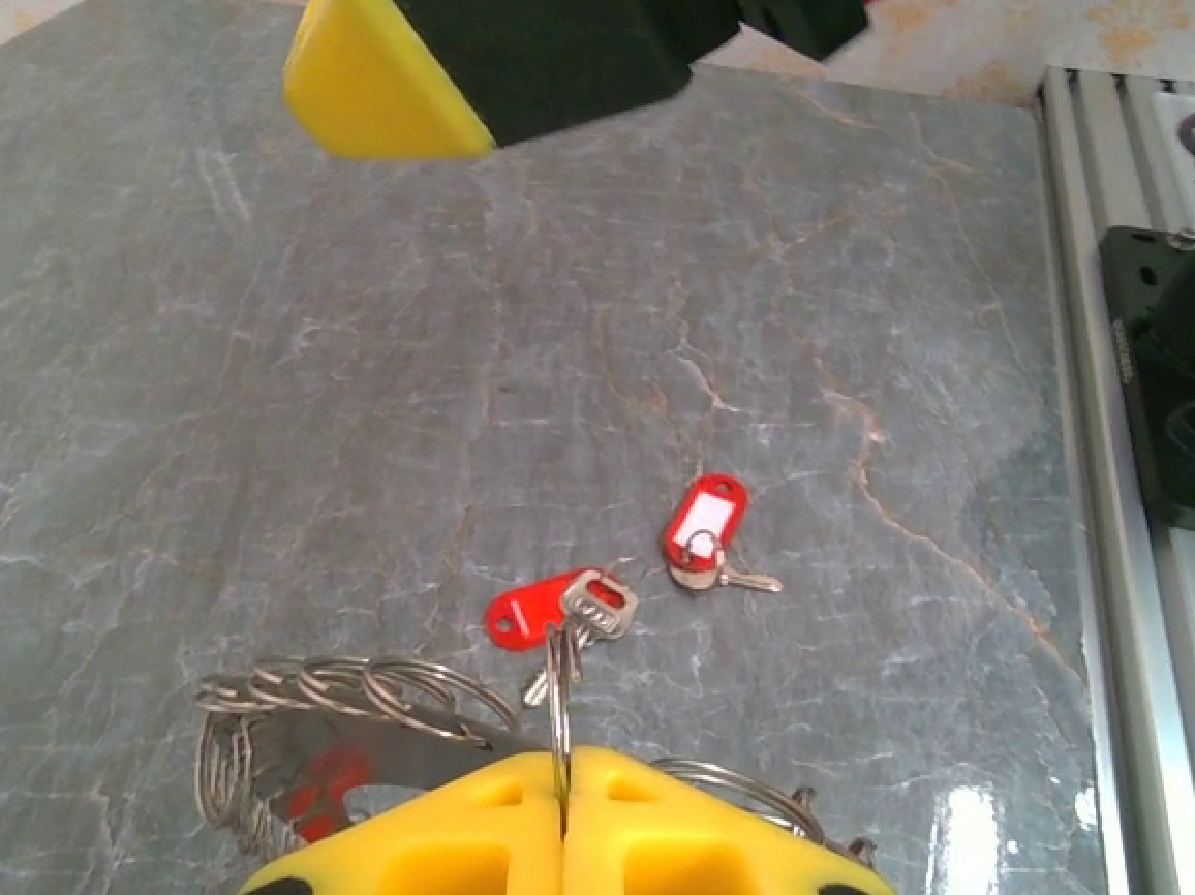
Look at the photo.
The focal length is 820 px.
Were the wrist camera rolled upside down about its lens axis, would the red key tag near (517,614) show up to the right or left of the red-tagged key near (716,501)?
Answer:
right
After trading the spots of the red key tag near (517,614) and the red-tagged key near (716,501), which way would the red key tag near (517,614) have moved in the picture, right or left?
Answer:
right
